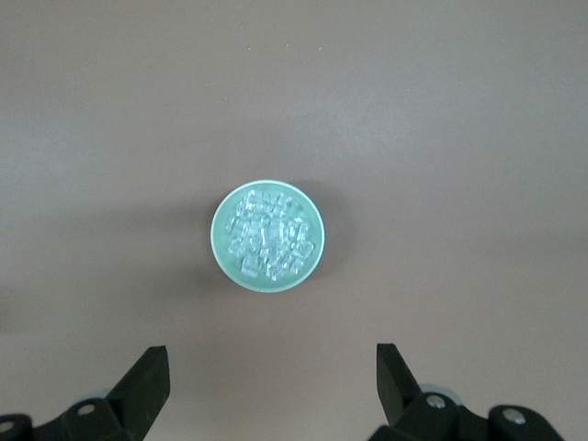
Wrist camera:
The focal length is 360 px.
Centering the tool tip on the green bowl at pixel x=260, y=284 calls for a sideways translation of 3.1 cm left.
Moving straight along its axis, the tool tip reaches the level of the green bowl after 27.4 cm.
